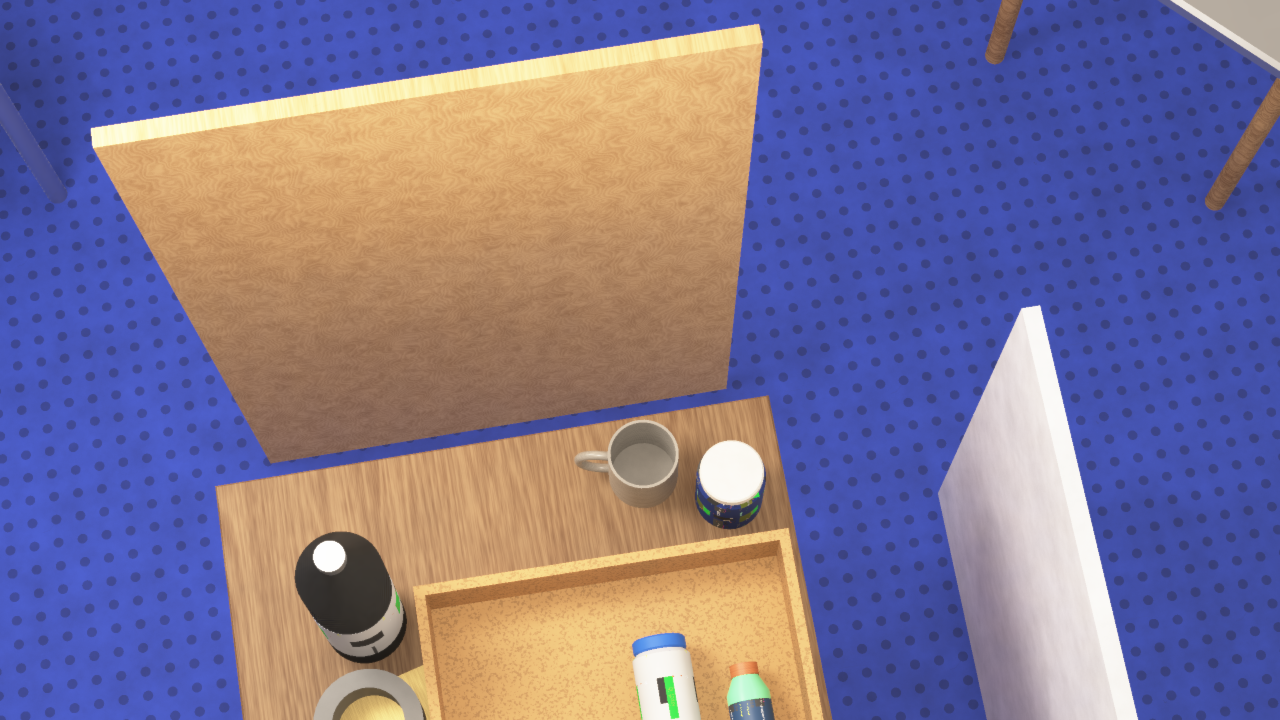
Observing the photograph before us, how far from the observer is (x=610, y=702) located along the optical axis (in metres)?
2.521

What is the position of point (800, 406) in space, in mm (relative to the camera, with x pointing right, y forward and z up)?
(223, 3289, -65)

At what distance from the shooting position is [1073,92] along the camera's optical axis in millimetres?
3436

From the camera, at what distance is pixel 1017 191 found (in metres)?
3.388

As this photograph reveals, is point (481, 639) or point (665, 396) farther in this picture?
point (665, 396)

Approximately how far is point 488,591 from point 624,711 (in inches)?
7.59

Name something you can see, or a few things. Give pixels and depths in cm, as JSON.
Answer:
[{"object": "jar", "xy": [665, 678], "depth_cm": 246.7}]

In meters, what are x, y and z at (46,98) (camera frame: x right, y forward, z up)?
(-0.861, 3.438, 0.379)

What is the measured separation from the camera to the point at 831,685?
316.8cm

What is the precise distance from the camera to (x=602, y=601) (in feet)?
8.384

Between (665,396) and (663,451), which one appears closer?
(663,451)

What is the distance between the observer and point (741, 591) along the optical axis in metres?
2.558

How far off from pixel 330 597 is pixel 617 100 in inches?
22.00

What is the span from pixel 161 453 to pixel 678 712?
1.100 m

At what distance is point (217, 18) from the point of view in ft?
11.407

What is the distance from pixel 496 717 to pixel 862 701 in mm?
789

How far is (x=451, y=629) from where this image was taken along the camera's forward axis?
2546mm
